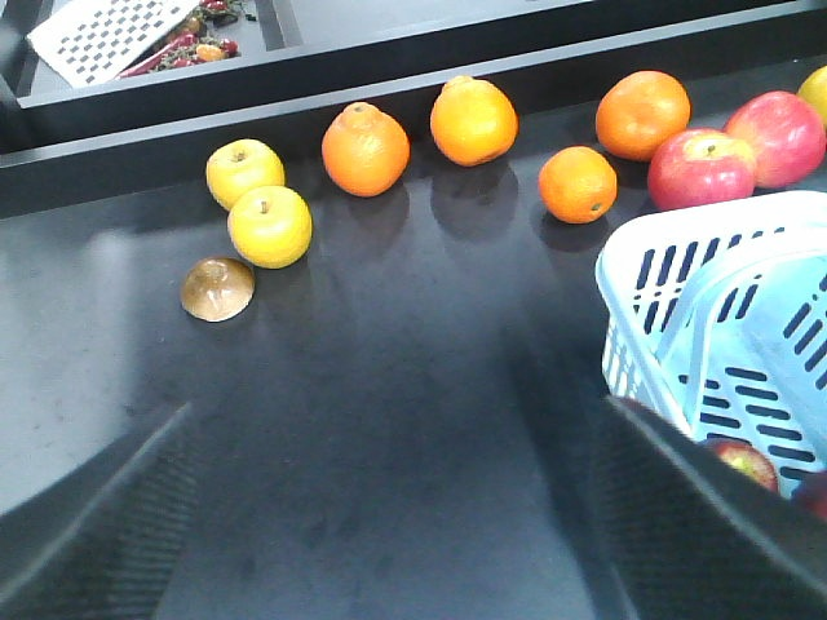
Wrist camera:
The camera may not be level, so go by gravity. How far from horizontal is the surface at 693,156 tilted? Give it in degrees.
about 17°
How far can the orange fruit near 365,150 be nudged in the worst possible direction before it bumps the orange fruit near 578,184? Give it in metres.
about 0.140 meters
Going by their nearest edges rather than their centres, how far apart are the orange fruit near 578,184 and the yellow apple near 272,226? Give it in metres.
about 0.230 meters
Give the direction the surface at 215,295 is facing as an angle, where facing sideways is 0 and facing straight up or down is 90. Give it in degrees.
about 60°
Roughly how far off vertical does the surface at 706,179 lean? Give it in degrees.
about 49°
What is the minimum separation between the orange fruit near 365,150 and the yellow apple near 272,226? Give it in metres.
about 0.057 meters
